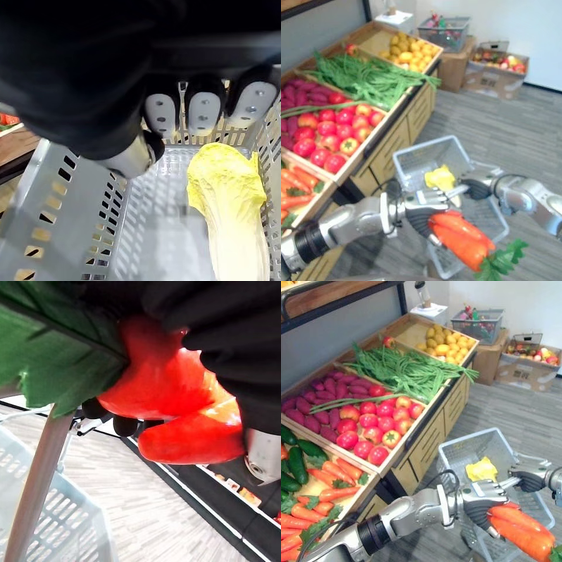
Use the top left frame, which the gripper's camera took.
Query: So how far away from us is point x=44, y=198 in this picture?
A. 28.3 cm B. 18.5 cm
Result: B
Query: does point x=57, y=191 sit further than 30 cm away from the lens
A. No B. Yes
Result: A
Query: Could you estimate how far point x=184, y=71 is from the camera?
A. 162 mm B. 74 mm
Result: B
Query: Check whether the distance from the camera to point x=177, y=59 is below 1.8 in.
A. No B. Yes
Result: A
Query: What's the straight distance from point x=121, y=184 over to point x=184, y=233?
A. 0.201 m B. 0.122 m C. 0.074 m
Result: B
